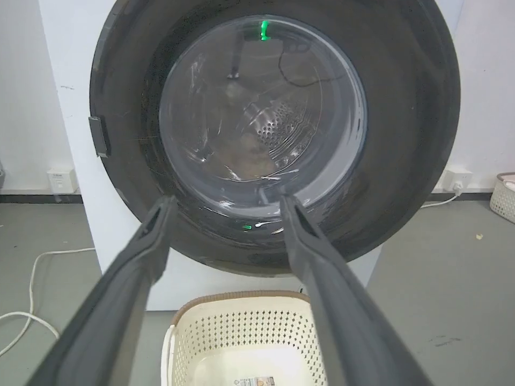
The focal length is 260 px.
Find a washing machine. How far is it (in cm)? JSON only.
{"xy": [241, 101], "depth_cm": 44.5}
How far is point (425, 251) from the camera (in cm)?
88.8
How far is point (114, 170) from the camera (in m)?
0.427
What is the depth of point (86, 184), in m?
0.466
